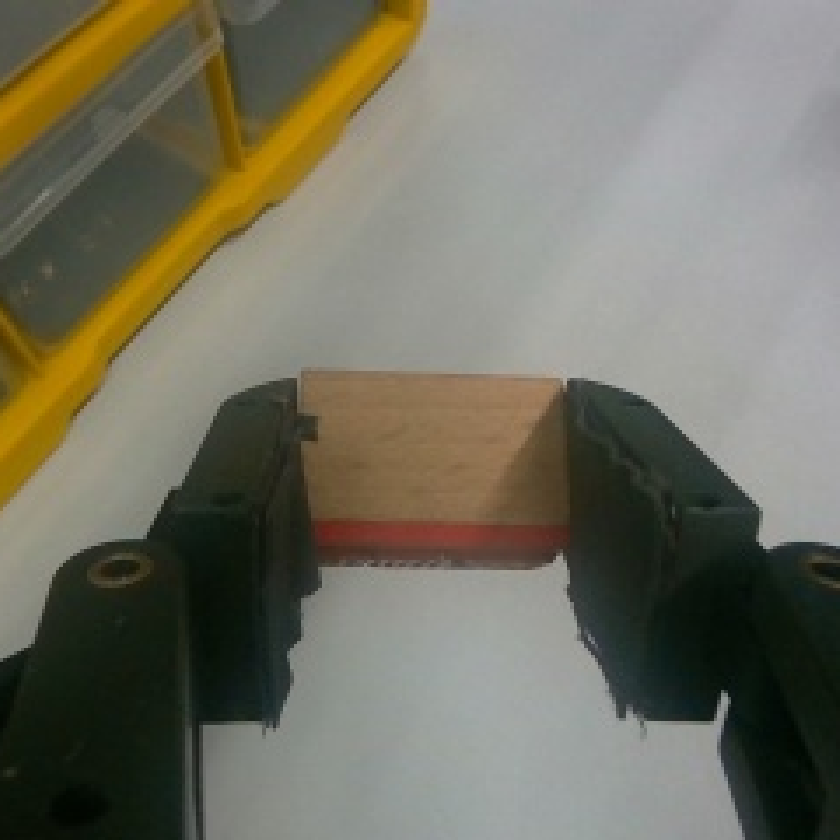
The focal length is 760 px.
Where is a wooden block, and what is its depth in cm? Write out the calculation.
Pixel: (435, 460)
Edge pixels: (434, 376), (434, 565)
Apparent size = 565 - 376 = 189 px
Actual size ≈ 2.7 cm
Distance = focal length · actual size / apparent size = 760 · 2.7 / 189 = 10.9 cm
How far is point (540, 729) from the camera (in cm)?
24.5
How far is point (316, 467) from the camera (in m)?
0.105
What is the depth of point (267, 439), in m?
0.091
